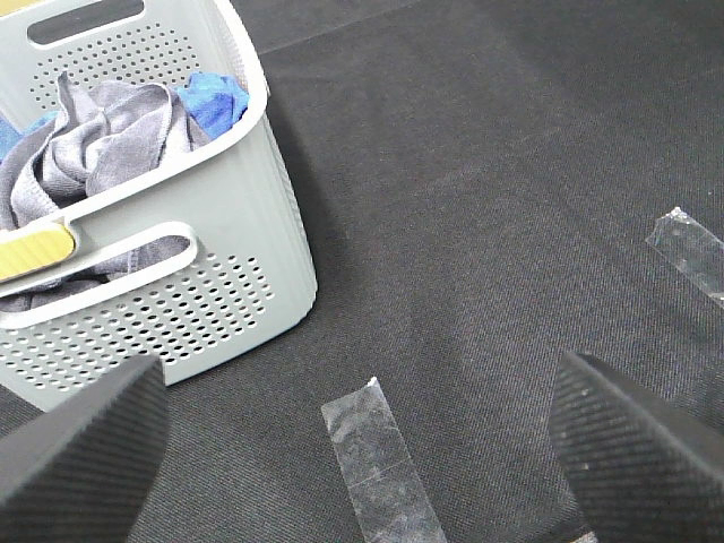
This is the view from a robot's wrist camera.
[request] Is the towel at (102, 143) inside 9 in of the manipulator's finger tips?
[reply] no
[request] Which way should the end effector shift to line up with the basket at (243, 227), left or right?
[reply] left
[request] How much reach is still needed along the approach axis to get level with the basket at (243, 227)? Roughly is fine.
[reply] 9 in
